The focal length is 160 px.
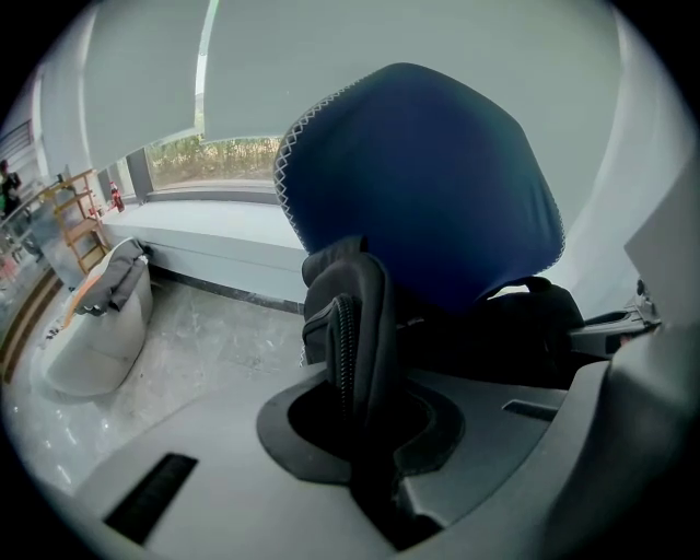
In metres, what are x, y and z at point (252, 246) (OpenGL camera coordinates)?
(-0.303, 0.100, -0.461)

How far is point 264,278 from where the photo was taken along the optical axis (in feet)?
1.843

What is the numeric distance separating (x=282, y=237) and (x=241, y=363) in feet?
1.661

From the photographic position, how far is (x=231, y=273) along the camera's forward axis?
1.867ft

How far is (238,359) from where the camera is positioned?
537mm

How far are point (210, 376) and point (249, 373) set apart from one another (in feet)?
0.550

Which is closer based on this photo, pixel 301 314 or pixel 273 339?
pixel 273 339

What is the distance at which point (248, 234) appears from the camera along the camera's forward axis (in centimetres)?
46.5

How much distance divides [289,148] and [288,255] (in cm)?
37.9

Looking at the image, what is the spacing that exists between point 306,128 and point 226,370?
2.487 ft

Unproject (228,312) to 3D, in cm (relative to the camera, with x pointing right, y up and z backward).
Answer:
(-56.2, -15.4, -65.0)

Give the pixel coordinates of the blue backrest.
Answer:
[422,185]

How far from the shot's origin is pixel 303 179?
143mm

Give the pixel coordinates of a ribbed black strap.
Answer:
(352, 350)

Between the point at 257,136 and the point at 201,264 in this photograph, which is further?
the point at 201,264

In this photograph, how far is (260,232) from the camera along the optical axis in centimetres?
48.2

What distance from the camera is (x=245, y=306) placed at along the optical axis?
2.256 feet

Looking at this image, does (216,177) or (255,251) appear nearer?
(255,251)

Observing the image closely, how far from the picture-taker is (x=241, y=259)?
0.506 m
